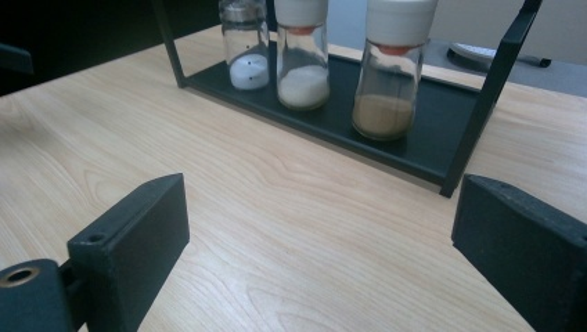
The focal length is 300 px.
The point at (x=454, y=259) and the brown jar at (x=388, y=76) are 164 mm apart.
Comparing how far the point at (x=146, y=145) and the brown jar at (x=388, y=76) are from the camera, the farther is the point at (x=146, y=145).
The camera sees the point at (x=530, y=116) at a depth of 356 mm.
